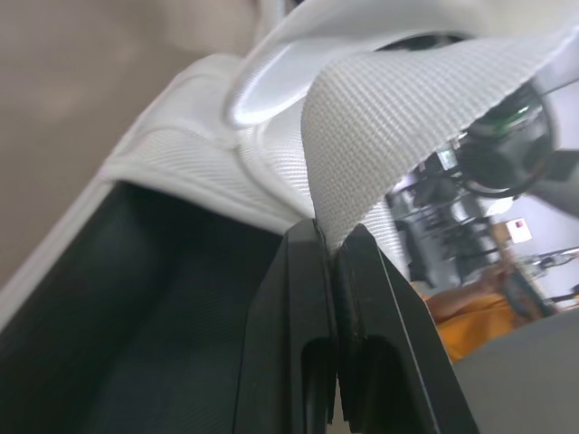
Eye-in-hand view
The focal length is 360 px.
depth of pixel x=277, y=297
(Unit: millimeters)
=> 64
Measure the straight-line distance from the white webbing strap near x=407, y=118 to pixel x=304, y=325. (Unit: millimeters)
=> 40
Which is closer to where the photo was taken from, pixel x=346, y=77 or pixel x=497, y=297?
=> pixel x=346, y=77
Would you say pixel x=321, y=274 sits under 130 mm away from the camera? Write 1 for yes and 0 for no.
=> 1
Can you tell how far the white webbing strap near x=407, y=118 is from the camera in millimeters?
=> 63
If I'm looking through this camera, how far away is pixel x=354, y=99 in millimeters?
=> 68
